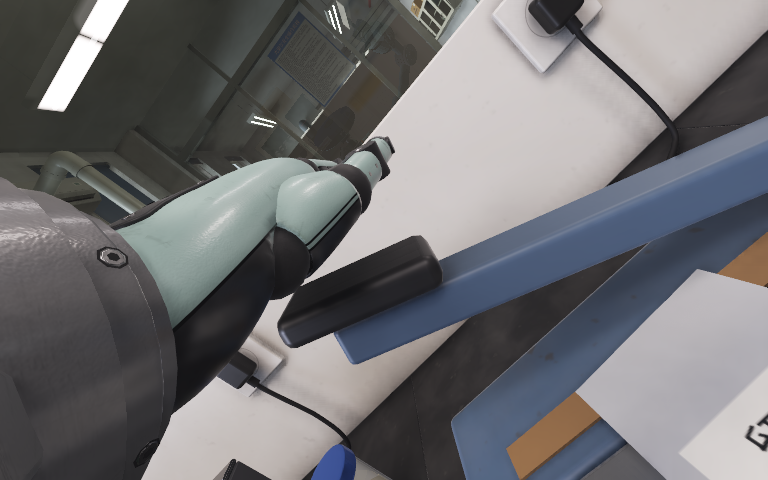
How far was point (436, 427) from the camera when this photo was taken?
352mm

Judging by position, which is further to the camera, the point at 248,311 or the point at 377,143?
the point at 377,143

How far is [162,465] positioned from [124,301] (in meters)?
0.638

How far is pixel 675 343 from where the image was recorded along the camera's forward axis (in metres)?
0.167

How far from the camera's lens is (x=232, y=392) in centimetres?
45.7

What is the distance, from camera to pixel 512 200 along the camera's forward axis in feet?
1.289

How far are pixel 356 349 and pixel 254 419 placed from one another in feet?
1.398

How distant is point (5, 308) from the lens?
32mm

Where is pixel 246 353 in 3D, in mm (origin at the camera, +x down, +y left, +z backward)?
(154, 187, -430)

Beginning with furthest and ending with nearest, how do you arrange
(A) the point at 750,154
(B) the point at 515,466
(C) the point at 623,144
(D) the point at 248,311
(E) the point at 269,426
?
(E) the point at 269,426, (C) the point at 623,144, (B) the point at 515,466, (A) the point at 750,154, (D) the point at 248,311

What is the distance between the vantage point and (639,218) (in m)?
0.137

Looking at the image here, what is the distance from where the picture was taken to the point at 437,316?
14.7cm

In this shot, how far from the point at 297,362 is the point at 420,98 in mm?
381

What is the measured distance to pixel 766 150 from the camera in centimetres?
13.1

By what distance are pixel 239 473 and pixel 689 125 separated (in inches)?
23.87

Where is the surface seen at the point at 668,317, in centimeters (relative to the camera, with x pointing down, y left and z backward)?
(4.4, -16.0, -17.8)

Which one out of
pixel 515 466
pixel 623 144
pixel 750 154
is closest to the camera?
pixel 750 154

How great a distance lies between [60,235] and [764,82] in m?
0.516

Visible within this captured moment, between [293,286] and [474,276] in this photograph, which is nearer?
[293,286]

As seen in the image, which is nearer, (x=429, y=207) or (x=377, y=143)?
(x=377, y=143)

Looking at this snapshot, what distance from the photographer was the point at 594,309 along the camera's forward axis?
22.1cm

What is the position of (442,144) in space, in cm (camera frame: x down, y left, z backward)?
(-11.2, -6.9, -37.2)

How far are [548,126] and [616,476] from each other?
13.33 inches
